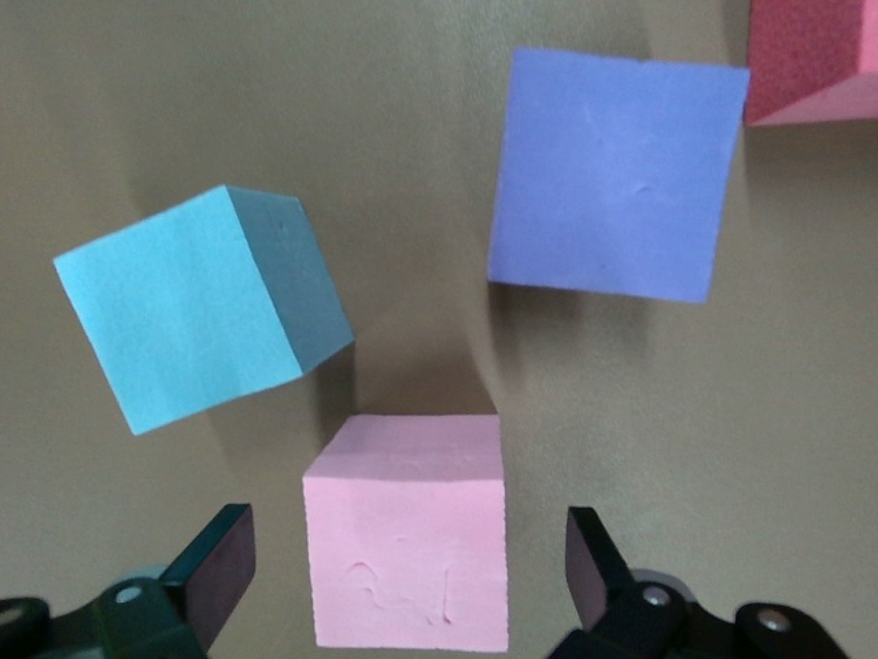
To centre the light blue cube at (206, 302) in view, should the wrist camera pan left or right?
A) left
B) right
A
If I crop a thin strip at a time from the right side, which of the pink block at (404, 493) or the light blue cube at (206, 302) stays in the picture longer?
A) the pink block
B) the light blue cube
B
